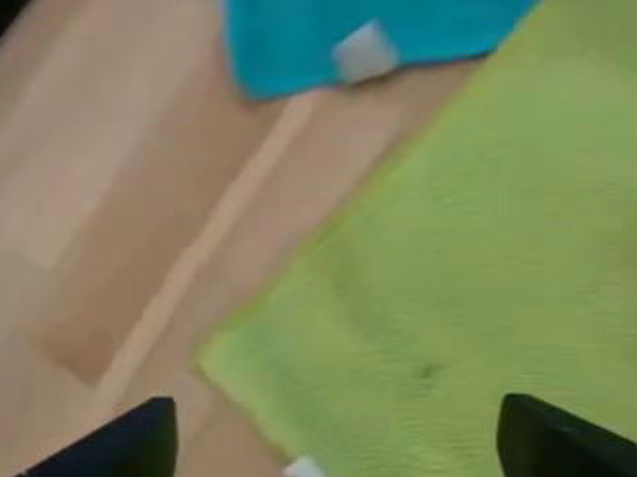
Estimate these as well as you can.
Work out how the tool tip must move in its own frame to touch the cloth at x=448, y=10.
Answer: 0.060 meters to the right / 0.088 meters up / 0.180 meters forward
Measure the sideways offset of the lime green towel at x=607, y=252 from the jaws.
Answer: 0.105 meters to the right
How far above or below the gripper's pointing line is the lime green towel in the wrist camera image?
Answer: 0.006 meters up
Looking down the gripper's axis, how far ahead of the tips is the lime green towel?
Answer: 0.113 meters
